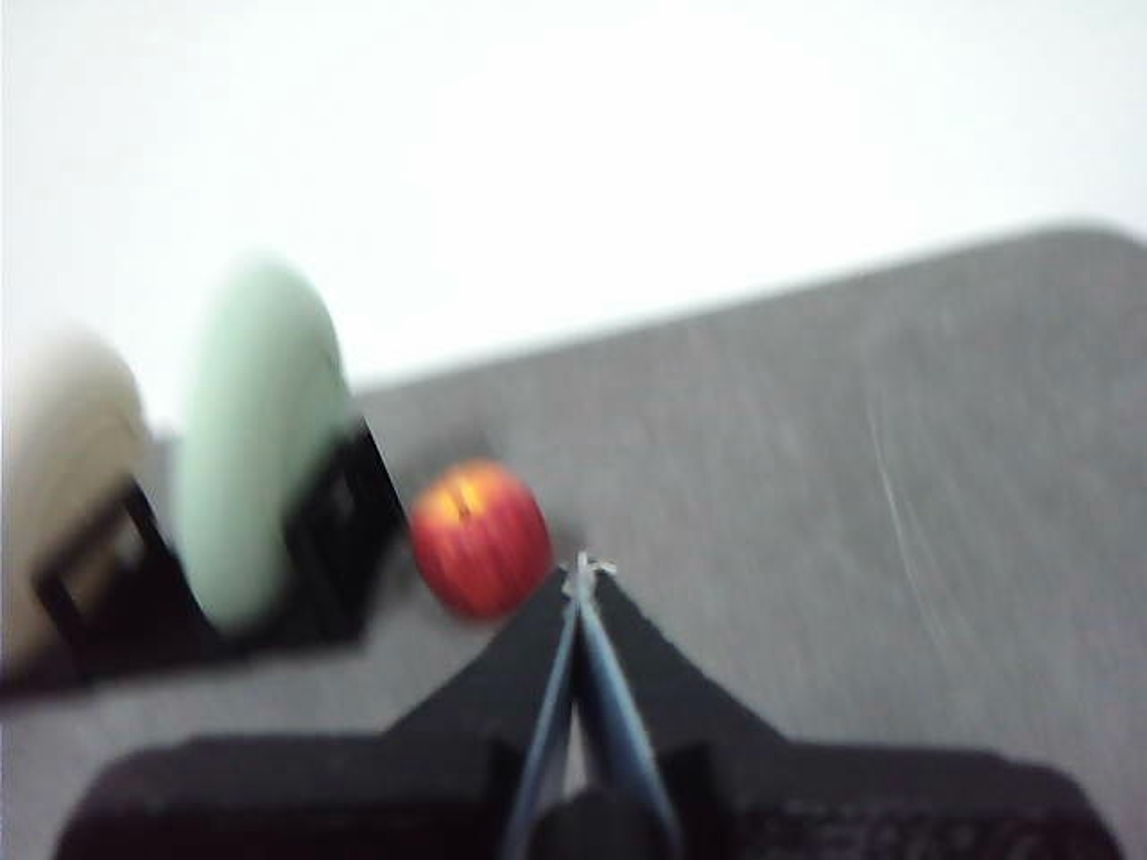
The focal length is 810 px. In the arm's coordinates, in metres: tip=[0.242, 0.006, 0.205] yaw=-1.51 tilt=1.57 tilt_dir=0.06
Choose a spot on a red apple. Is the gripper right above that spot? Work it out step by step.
Red apple: at (484, 554)
Where the gripper would land: below the picture
Error right in the picture ≈ -0.079 m
Error up in the picture ≈ 0.239 m
Picture right, in the arm's axes = (cos(yaw), sin(yaw)) = (cos(-1.51), sin(-1.51)) = (0.061, -0.998)
Picture up, in the arm's axes = (-sin(yaw), cos(yaw)) = (0.998, 0.061)
Move = error right × picture right + error up × picture up = -0.079 × (0.061, -0.998) + 0.239 × (0.998, 0.061) = (0.234, 0.093) m
Target = tip + move = (0.242, 0.006) + (0.234, 0.093) = (0.476, 0.099) m
Length of the move = √(0.234² + 0.093²) = 0.252 m
Lined up (within 0.02 m)? 0.252 ≥ 0.02, so no
